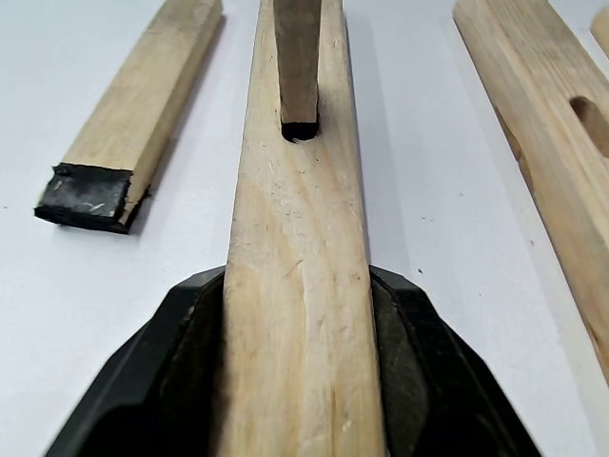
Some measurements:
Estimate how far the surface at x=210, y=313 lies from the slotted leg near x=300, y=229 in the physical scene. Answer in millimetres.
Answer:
34 mm
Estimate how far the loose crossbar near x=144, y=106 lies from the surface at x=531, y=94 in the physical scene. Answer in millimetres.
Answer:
155 mm
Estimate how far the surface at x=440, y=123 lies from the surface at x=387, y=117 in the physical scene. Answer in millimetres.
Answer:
24 mm
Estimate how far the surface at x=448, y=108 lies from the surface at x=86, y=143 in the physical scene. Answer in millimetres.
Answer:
156 mm
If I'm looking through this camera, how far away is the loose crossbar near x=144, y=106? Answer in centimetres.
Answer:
11 cm
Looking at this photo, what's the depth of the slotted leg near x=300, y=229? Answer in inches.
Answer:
3 in
